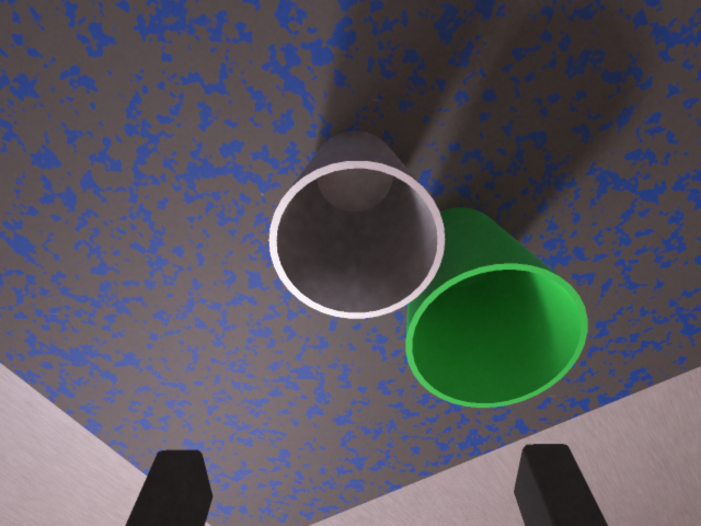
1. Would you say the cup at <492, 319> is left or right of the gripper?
Looks like right.
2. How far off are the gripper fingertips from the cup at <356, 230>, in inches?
The cup at <356, 230> is 6.8 inches away.
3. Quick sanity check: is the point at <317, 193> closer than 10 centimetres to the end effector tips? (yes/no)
no
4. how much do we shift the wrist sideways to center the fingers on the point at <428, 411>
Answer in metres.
My estimate is 0.060 metres right.
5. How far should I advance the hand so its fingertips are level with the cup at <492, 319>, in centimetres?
About 16.0 centimetres, forward only.
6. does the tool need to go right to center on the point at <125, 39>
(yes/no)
no
